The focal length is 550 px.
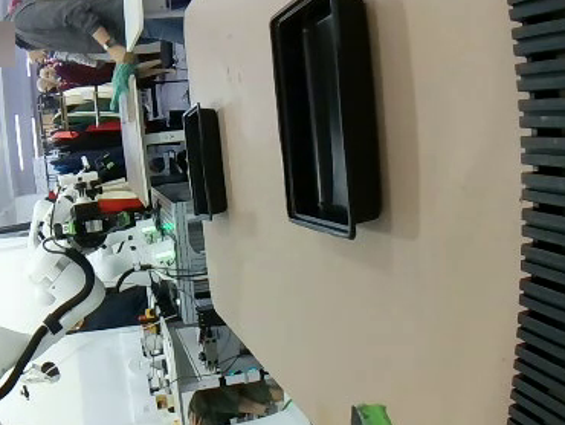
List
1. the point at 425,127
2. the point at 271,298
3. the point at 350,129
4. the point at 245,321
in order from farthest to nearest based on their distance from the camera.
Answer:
1. the point at 245,321
2. the point at 271,298
3. the point at 350,129
4. the point at 425,127

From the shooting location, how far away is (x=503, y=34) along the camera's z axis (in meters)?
0.257

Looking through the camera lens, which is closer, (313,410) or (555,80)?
(555,80)

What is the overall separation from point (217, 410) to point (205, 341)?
49.7 cm

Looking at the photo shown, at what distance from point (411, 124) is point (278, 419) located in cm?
81.0

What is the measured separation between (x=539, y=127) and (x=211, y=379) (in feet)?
8.770

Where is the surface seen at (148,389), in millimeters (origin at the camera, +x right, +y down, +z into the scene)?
(-664, 877, 2601)

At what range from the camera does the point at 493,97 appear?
272 mm

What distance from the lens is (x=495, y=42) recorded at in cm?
26.4

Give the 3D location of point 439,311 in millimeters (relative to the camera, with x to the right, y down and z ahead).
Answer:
(102, 61, 343)

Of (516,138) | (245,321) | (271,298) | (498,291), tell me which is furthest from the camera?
(245,321)

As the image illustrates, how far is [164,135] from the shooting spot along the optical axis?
2.575 m

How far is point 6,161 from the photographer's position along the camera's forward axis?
6.802 meters

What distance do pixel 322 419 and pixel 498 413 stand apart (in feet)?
1.020

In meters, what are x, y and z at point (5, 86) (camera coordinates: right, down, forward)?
(-3.807, -1.873, 6.944)

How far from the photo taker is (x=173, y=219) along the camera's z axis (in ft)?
8.776

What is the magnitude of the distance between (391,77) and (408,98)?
0.026m

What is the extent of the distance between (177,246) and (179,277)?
14.7 centimetres

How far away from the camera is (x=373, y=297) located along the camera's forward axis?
1.415 feet

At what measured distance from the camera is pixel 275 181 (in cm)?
63.4

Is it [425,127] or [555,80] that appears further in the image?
[425,127]

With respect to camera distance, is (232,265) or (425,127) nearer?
(425,127)

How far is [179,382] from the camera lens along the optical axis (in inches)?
101.06
